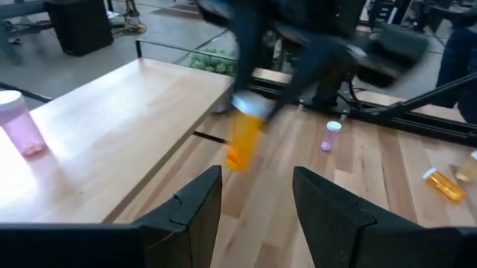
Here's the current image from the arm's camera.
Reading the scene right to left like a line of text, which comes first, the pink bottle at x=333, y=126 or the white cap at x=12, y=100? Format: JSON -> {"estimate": "the pink bottle"}
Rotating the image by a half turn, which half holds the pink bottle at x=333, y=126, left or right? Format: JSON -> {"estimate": "left"}
